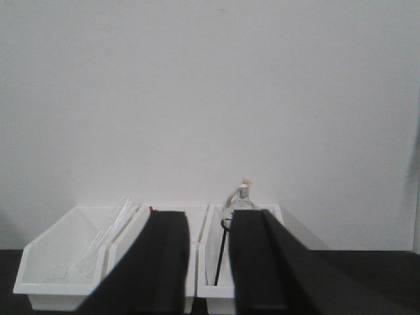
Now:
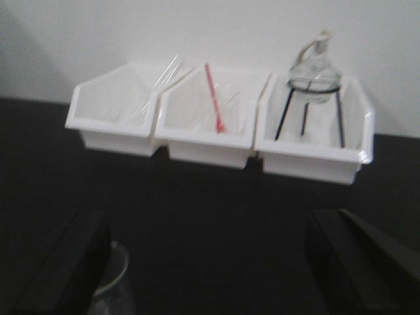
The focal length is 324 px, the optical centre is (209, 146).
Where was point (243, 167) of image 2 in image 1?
[189, 312]
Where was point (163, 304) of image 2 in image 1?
out of view
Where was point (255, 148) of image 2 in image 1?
[198, 295]
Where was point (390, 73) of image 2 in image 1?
[305, 198]
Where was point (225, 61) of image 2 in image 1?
[167, 198]
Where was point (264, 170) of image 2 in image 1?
[209, 312]
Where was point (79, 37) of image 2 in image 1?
[27, 187]
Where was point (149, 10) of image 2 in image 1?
[94, 161]
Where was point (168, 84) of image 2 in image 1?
[115, 233]
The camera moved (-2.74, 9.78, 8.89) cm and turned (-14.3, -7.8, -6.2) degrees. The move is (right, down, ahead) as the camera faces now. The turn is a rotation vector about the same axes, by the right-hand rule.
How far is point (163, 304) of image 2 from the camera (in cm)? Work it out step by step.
Same point in image 1: out of view, so can't triangulate
Depth ≈ 30.6 cm
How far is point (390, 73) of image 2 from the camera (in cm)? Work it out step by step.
Same point in image 1: (305, 198)
Lens distortion: small
With the camera's turn undone = (305, 198) rotated by (14.3, 7.8, 6.2) degrees = (352, 130)
Parallax in y = 130 − 73 = 57 px
Pixels from centre = 130 − 146 = -16 px
Depth = (focal length × move down − pixels from centre × move ahead) / parallax = (324 × 9.78 − (-16) × 8.89) / 57 = (3168.72 − (-142.24)) / 57 = 3310.96 / 57 = 58.1 cm
